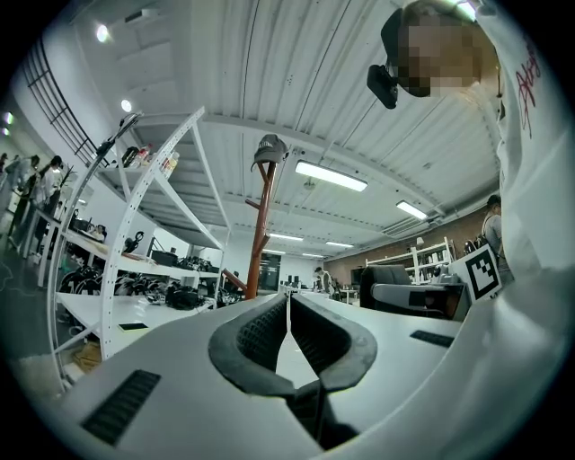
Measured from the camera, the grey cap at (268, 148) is 484 mm away.
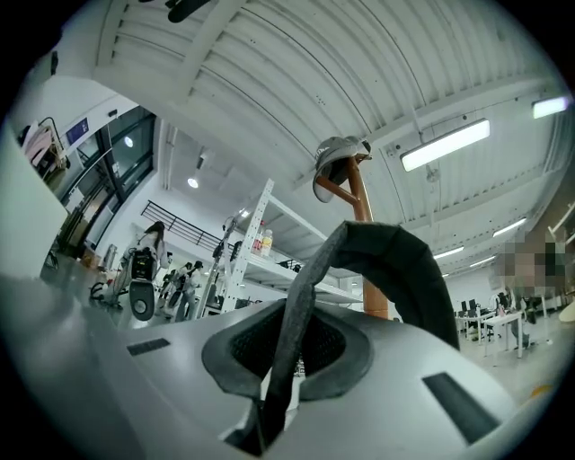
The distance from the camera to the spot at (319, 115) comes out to 1167 mm.
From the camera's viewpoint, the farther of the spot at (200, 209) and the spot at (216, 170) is the spot at (200, 209).
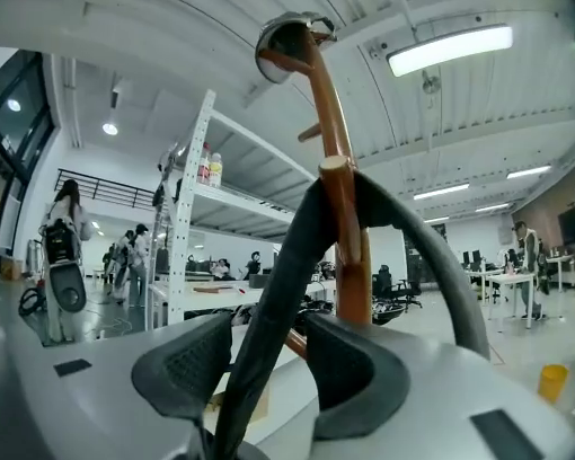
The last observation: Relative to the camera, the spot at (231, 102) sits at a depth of 1413 mm.
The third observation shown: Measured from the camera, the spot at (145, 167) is 3884 mm away.
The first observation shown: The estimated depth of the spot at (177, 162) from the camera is 903 mm.
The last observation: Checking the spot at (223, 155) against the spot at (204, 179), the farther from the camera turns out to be the spot at (223, 155).
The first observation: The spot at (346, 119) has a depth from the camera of 1201 mm.
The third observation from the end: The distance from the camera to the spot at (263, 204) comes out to 477 mm.
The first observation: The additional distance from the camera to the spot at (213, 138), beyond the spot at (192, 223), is 713 mm.
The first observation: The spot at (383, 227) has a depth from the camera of 3977 mm.
